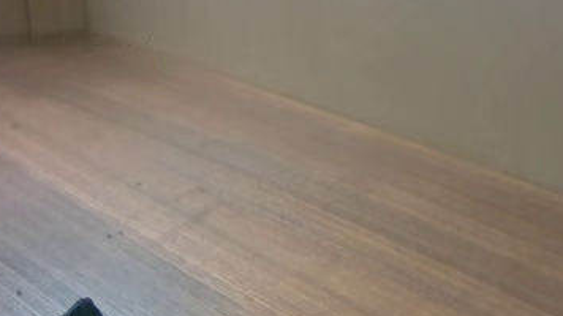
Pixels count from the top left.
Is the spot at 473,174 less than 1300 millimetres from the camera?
yes
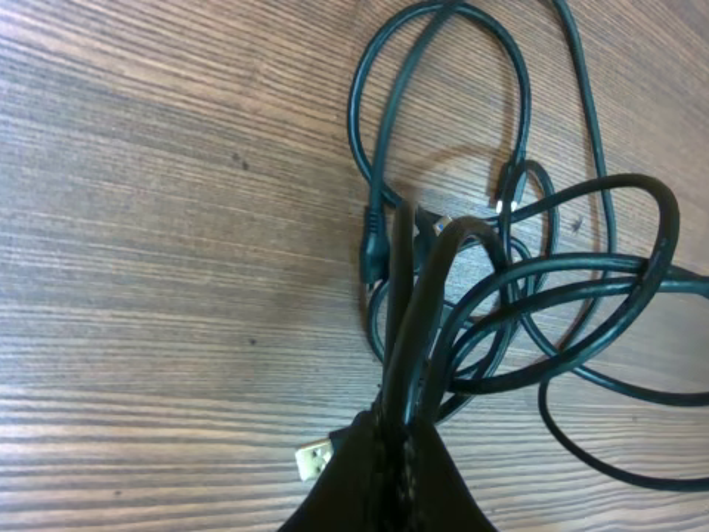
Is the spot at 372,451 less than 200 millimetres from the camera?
yes
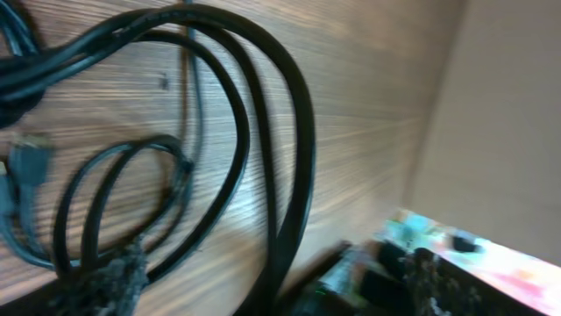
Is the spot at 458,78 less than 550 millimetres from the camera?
no
